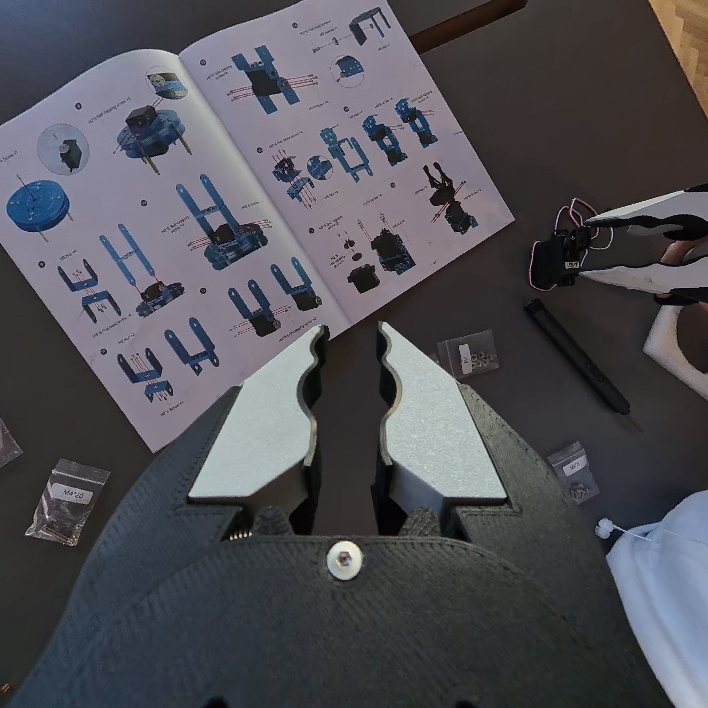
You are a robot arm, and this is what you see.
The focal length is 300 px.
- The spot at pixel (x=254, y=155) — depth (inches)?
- Close to 10.7 inches.
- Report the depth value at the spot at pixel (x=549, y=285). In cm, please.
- 31.1 centimetres.
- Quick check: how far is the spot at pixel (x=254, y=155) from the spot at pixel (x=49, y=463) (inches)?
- Roughly 12.3 inches in a straight line.
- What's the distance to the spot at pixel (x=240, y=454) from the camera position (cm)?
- 7.3 centimetres from the camera.
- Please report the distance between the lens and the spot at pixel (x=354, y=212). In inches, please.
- 11.3 inches from the camera.
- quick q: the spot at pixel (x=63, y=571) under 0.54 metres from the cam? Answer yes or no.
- Yes.
